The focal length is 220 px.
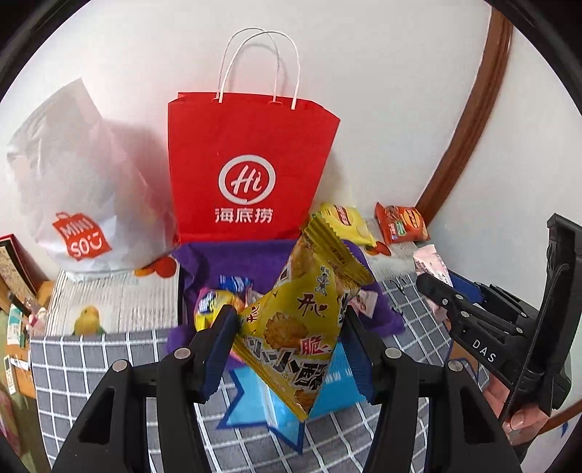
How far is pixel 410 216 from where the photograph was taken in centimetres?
57.4

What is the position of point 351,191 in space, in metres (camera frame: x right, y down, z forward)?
(0.164, -0.151, 0.528)

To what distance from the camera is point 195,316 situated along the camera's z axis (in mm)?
258

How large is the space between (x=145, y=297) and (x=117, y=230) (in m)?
0.120

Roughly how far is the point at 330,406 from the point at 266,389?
0.252 ft

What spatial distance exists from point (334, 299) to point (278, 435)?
0.811 ft

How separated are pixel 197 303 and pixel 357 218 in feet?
1.314

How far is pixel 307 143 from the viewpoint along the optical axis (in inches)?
11.14

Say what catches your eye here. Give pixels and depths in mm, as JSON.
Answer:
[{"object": "yellow packet", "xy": [302, 313], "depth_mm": 89}]

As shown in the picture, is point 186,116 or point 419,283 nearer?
point 419,283

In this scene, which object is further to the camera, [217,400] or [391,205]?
[391,205]

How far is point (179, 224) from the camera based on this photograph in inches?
13.28

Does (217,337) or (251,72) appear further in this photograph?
(251,72)

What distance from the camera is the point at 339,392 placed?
0.718 feet

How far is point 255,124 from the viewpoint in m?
0.249

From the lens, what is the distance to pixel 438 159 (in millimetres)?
510

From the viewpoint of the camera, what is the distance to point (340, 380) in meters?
0.228

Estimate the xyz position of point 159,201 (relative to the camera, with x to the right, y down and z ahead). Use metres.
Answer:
(-0.219, -0.087, 0.337)
